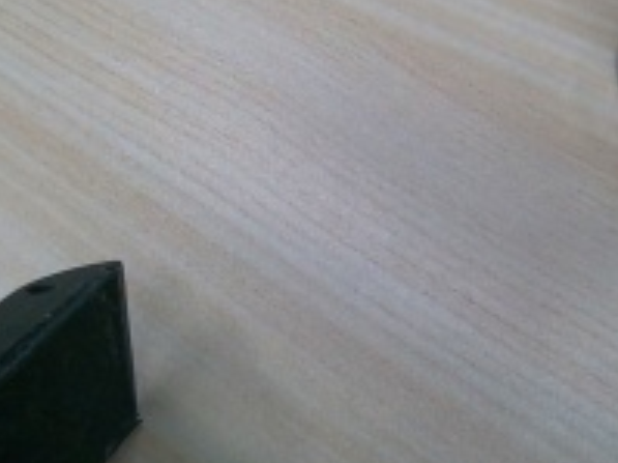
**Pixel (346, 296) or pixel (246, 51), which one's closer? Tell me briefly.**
Pixel (346, 296), I think.

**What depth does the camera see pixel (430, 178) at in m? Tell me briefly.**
Close to 0.113 meters.

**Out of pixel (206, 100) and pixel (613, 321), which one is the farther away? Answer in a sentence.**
It would be pixel (206, 100).

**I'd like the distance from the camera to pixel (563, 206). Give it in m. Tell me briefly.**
Depth: 0.107 meters.

